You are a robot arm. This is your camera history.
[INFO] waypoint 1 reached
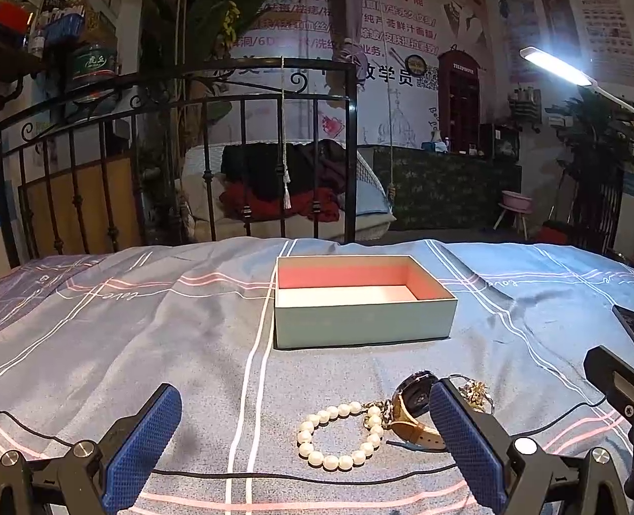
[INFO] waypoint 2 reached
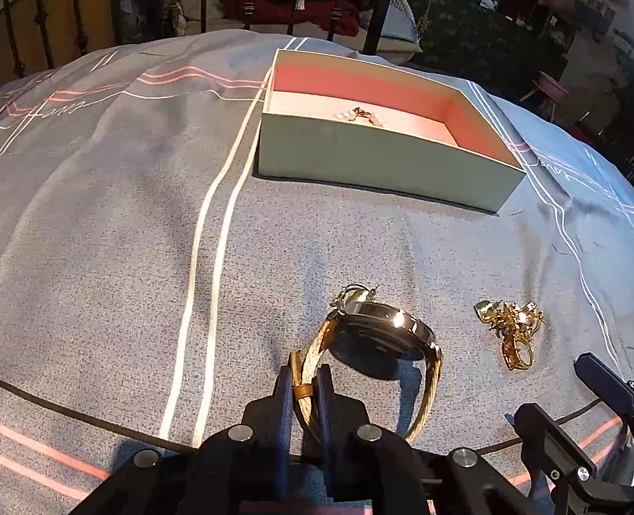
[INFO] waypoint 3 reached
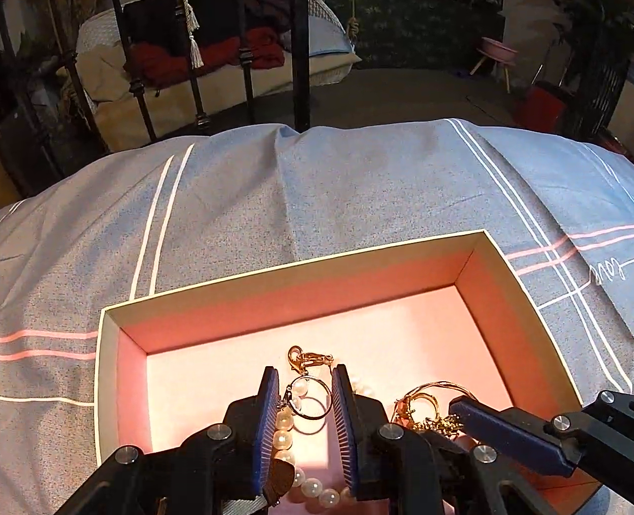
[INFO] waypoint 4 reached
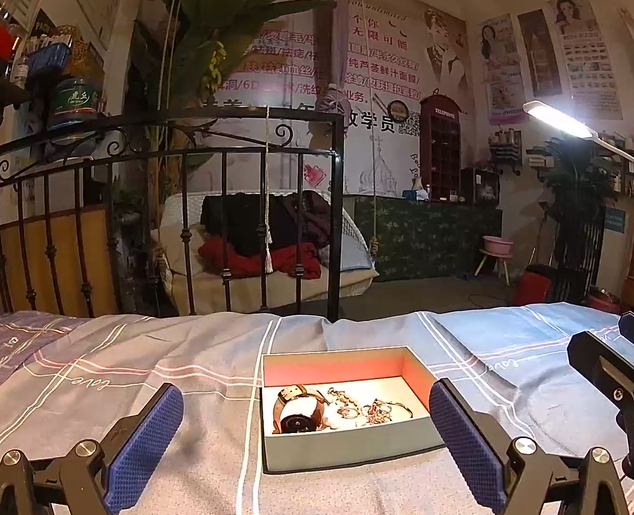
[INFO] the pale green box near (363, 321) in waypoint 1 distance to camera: 0.30 metres
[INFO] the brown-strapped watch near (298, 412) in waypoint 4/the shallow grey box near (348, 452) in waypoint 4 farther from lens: the brown-strapped watch
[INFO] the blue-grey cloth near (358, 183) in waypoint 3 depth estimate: 0.24 metres
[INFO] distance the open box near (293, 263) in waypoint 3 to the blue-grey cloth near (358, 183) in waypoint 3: 0.13 metres
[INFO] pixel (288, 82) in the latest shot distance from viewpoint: 2.48 metres
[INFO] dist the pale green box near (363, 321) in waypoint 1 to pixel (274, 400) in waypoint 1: 0.12 metres
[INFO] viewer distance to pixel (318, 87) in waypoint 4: 2.56 metres
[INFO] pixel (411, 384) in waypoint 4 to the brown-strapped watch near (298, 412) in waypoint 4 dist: 0.16 metres
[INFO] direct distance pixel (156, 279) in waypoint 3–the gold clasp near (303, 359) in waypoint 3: 0.11 metres
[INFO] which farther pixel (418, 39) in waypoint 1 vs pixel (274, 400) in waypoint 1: pixel (418, 39) in waypoint 1
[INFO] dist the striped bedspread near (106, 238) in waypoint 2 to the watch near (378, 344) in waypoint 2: 0.15 metres
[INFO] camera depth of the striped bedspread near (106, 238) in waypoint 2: 0.14 metres
